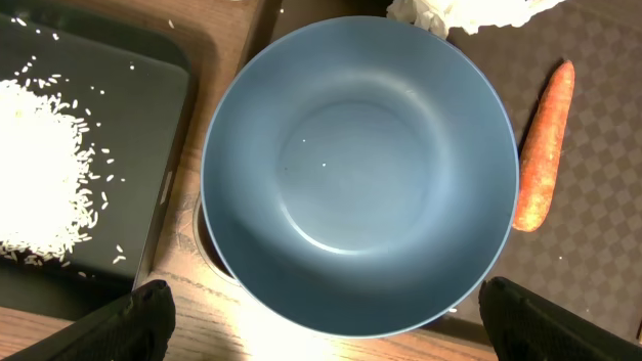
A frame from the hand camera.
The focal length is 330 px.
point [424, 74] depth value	9 inches
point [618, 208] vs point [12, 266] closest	point [12, 266]
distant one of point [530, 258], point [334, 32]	point [530, 258]
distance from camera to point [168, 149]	9 inches
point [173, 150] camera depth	9 inches
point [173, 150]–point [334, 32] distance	5 inches
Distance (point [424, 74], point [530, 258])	7 inches
